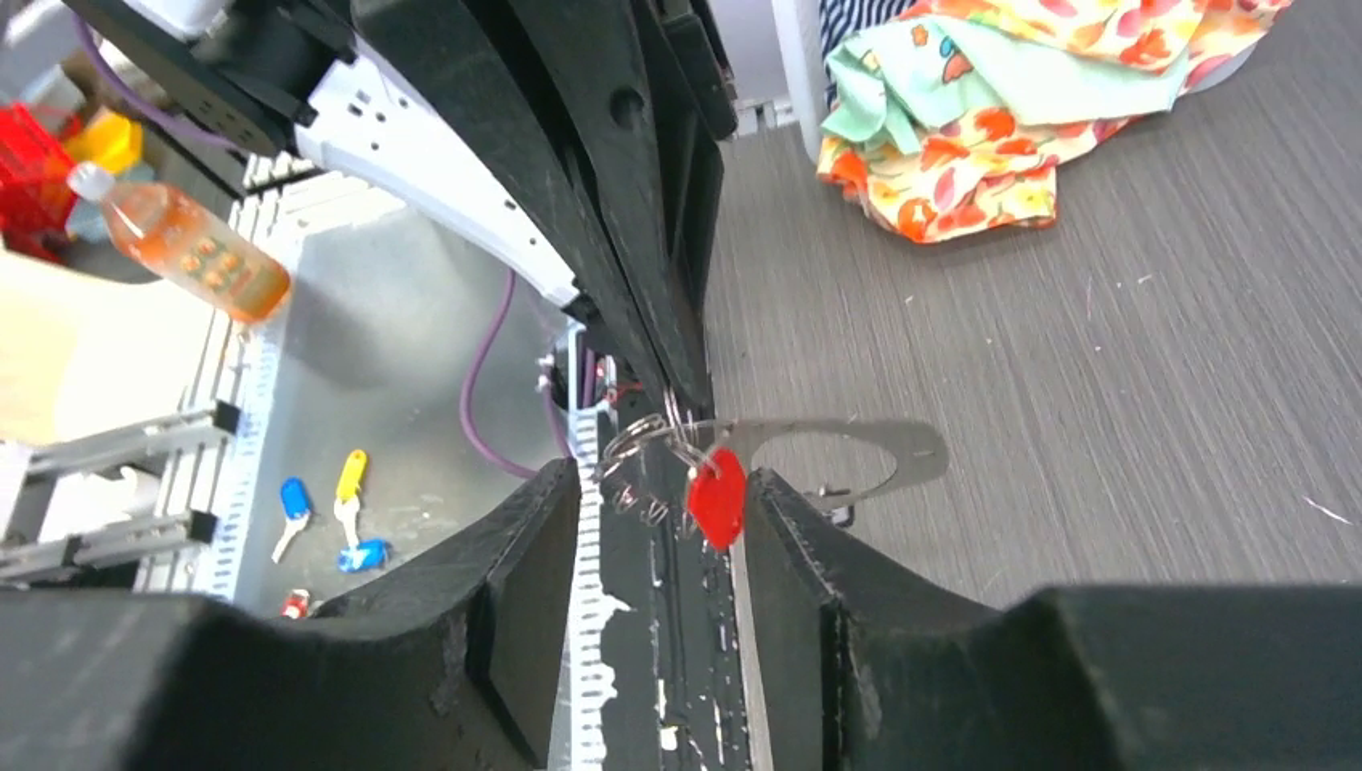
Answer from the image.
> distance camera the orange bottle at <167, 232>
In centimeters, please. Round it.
64
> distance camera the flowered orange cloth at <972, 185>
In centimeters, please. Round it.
52
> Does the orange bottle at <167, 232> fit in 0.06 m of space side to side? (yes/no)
No
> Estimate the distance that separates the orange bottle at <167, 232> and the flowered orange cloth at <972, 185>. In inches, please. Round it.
28
